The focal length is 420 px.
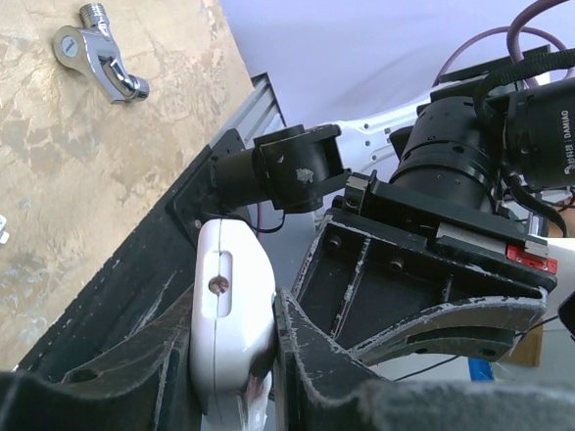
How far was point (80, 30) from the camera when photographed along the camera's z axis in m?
0.30

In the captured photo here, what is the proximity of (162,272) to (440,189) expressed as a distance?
261 mm

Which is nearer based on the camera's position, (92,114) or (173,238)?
(92,114)

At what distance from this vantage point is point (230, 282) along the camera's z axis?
0.10 metres

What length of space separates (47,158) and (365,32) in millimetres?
514

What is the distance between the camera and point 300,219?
0.74 meters

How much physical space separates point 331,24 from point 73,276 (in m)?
0.54

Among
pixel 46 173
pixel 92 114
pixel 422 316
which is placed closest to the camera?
pixel 422 316

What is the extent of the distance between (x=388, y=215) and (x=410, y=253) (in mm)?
23

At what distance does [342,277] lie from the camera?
0.19 m

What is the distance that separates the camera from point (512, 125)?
0.22 metres

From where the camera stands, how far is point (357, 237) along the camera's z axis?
0.634 ft

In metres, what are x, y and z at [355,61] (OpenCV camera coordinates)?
(0.105, -0.242, 0.670)

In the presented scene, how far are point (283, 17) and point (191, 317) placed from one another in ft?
2.11

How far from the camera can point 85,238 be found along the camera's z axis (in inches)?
12.01

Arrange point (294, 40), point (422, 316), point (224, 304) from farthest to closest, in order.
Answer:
point (294, 40) → point (422, 316) → point (224, 304)

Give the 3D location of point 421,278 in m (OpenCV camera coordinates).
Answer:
(0.060, 0.029, 0.193)

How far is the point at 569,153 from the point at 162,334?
0.695 ft

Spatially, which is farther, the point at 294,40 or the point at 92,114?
the point at 294,40

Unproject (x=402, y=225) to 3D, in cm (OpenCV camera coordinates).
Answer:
(5.4, 0.5, 20.3)

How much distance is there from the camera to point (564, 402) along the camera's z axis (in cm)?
3.3

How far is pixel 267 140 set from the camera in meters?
0.43
